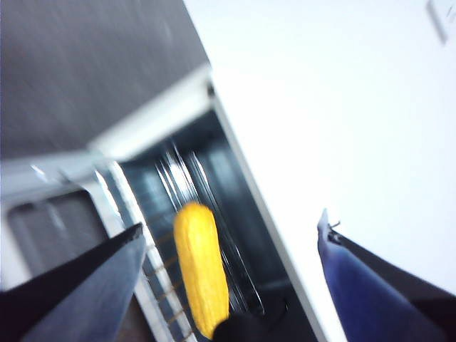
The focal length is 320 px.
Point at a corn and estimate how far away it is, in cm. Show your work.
Position in the image: (200, 263)
Edge pixels: (189, 203), (214, 328)
Size in pixels = √((214 − 189)² + (328 − 203)²) = 127 px
Actual size ≈ 12.4 cm
Depth = focal length × actual size / size in pixels = 320 × 12.4 / 127 = 31.2 cm
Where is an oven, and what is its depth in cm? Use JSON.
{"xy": [157, 114], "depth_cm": 31.6}
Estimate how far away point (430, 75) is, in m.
0.632
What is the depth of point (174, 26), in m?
0.740
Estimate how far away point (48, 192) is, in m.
0.290
